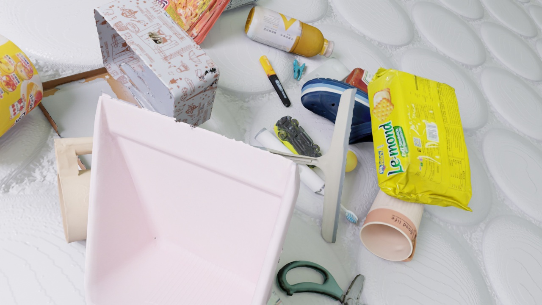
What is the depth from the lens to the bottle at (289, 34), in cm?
81.1
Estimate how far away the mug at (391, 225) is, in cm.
64.3
